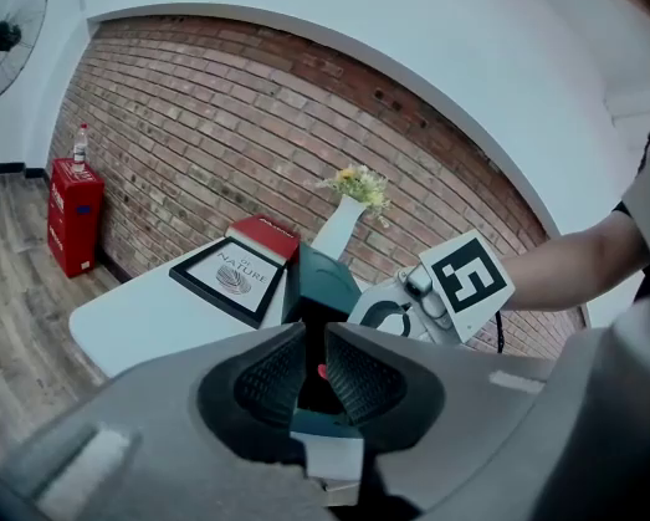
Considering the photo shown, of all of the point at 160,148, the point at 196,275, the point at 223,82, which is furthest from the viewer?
the point at 160,148

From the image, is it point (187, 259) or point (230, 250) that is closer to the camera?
point (187, 259)

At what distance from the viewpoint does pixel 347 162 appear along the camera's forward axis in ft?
1.925

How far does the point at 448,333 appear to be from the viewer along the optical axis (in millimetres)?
170

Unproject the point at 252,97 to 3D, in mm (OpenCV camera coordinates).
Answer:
(-256, -584, 495)

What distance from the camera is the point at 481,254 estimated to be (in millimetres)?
143

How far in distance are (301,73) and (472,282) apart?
78.3 cm

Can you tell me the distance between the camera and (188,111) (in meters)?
0.491

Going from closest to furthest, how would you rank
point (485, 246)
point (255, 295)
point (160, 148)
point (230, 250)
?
point (485, 246) < point (255, 295) < point (230, 250) < point (160, 148)

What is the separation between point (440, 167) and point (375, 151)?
261mm

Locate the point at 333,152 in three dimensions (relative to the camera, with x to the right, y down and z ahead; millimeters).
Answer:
(34, -368, 575)

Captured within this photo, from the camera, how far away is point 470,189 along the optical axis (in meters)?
0.619

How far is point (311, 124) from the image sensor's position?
54.0cm

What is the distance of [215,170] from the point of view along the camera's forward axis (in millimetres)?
581

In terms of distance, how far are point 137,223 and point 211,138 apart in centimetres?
56.9

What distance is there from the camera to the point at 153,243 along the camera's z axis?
2.215 feet

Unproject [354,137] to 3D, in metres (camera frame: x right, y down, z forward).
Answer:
(0.109, -0.419, 0.558)

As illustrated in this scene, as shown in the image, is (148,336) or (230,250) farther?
(230,250)

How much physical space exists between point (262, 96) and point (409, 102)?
0.540 m

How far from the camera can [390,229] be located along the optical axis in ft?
2.190

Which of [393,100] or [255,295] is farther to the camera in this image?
[393,100]

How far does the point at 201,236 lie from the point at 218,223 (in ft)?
0.330

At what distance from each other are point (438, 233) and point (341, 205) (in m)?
0.427
